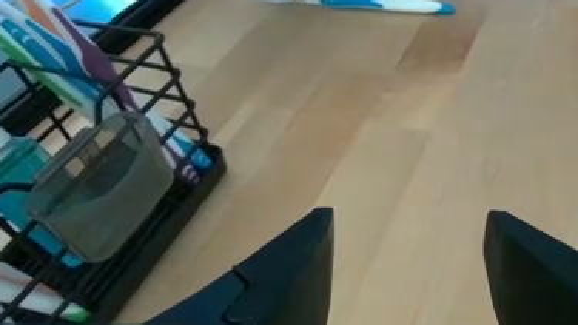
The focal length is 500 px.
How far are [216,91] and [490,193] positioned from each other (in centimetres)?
22.1

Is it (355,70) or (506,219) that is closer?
(506,219)

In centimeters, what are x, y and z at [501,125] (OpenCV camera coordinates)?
(13.8, -2.4, 30.7)

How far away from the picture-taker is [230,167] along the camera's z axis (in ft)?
1.10

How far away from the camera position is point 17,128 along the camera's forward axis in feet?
1.31

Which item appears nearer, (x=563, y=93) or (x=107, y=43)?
(x=563, y=93)

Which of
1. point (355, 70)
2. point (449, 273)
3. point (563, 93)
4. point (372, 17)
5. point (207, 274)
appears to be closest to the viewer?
point (449, 273)

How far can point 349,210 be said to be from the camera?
0.951 feet

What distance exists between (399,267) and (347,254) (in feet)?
0.10

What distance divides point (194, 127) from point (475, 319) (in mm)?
188

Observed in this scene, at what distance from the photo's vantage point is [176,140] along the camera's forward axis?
299mm

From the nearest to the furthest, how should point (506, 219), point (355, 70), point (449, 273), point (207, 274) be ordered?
point (506, 219)
point (449, 273)
point (207, 274)
point (355, 70)

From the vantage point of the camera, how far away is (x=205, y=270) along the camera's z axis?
0.937 ft

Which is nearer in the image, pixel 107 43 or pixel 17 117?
pixel 17 117

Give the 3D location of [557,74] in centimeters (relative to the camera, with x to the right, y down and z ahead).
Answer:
(18.8, -6.2, 32.5)

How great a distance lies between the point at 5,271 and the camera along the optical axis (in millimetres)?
238

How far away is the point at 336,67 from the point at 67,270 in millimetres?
226

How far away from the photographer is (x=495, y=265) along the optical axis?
0.09 m

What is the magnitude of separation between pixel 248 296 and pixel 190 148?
24.4 cm

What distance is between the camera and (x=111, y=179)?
0.23m

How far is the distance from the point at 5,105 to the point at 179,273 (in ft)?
0.70

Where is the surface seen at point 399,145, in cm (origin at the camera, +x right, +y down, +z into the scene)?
(7.2, -1.1, 31.4)

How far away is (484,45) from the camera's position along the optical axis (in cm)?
36.4
